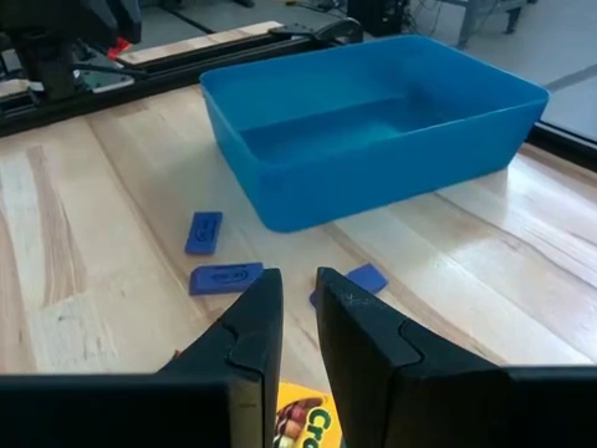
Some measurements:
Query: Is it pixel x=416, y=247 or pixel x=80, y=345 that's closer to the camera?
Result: pixel x=80, y=345
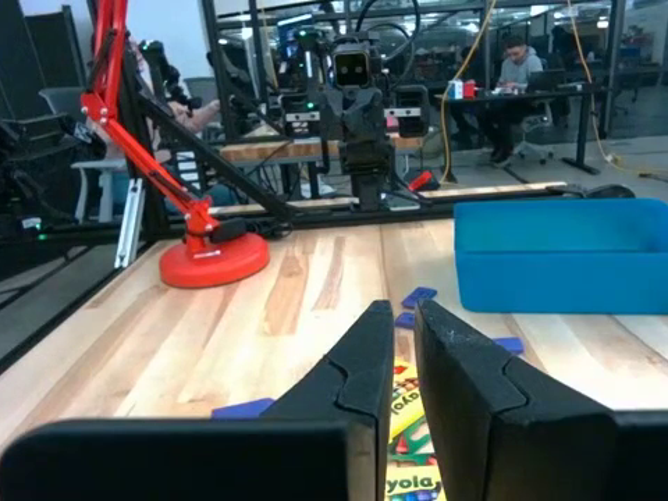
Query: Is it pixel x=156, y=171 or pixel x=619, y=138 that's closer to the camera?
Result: pixel x=156, y=171
